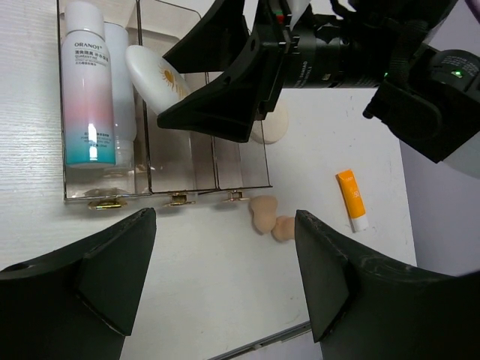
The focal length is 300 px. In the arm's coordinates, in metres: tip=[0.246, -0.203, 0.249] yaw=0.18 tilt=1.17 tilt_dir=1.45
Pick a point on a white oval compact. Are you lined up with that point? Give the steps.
White oval compact: at (157, 82)
Going straight down, the gripper lands at: (115, 229)
Error right in the image ~ -0.009 m (as if seen from straight overhead; perspective puts the point's pixel right of the landing spot)
Error up in the image ~ 0.114 m
Image right, in the arm's axes = (cos(yaw), sin(yaw)) = (cos(0.18), sin(0.18)) = (0.984, 0.179)
Image up, in the arm's axes = (-sin(yaw), cos(yaw)) = (-0.179, 0.984)
Move = error right * image right + error up * image up = -0.009 * (0.984, 0.179) + 0.114 * (-0.179, 0.984) = (-0.029, 0.111) m
New position = tip + move = (0.246, -0.203) + (-0.029, 0.111) = (0.217, -0.092) m
Distance to move = sqrt((-0.029)**2 + 0.111**2) = 0.115 m
Lined up (within 0.02 m)? 0.115 >= 0.02, so no
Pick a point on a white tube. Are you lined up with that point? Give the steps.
White tube: at (115, 34)
Going straight down, the gripper lands at: (115, 229)
Error right in the image ~ -0.029 m
Error up in the image ~ 0.210 m
Image right, in the arm's axes = (cos(yaw), sin(yaw)) = (cos(0.18), sin(0.18)) = (0.984, 0.179)
Image up, in the arm's axes = (-sin(yaw), cos(yaw)) = (-0.179, 0.984)
Move = error right * image right + error up * image up = -0.029 * (0.984, 0.179) + 0.210 * (-0.179, 0.984) = (-0.066, 0.201) m
New position = tip + move = (0.246, -0.203) + (-0.066, 0.201) = (0.180, -0.002) m
Distance to move = sqrt((-0.066)**2 + 0.201**2) = 0.212 m
Lined up (within 0.02 m)? 0.212 >= 0.02, so no
